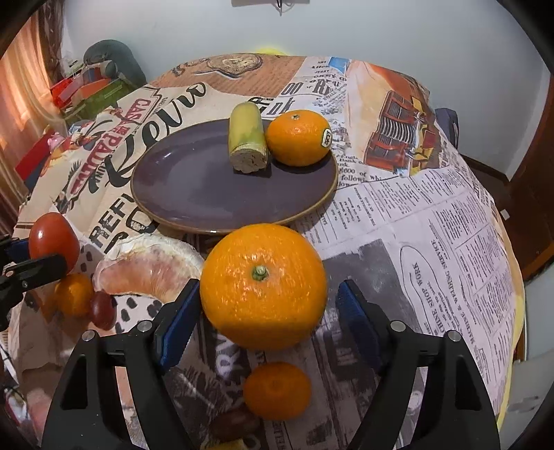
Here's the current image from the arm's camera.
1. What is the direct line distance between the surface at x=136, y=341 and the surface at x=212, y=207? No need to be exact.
122 millimetres
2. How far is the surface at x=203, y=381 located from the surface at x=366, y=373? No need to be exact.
95 millimetres
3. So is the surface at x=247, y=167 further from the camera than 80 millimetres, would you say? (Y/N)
Y
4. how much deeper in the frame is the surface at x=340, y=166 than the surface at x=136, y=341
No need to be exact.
138 millimetres
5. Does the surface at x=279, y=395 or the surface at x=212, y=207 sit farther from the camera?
the surface at x=212, y=207
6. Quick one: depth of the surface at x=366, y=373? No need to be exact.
97 millimetres
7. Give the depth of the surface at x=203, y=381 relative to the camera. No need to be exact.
95 millimetres
